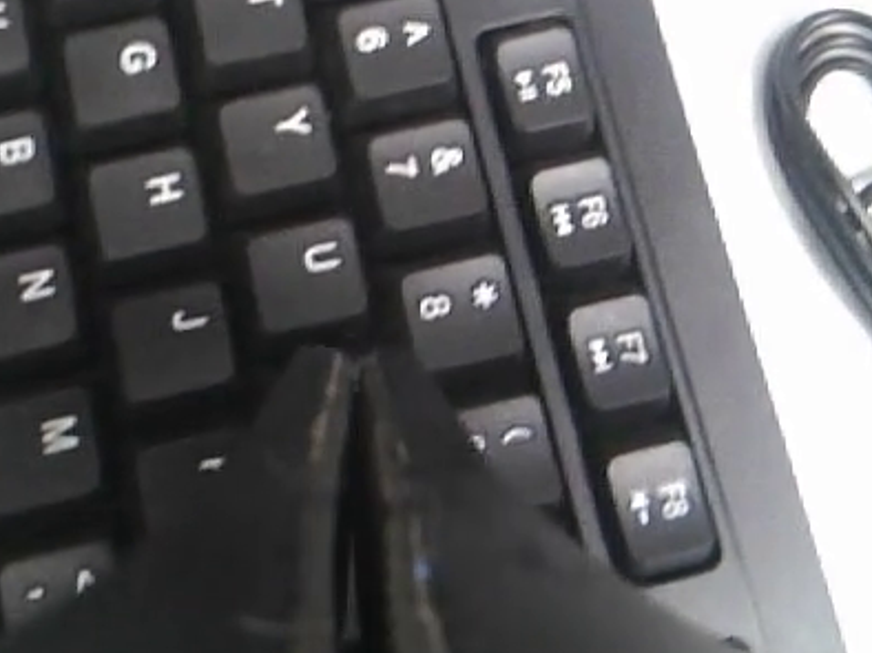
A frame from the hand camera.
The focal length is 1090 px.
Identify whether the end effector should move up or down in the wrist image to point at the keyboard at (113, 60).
up
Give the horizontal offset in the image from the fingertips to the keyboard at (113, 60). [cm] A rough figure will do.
left by 3cm
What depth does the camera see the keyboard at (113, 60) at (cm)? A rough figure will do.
~15cm
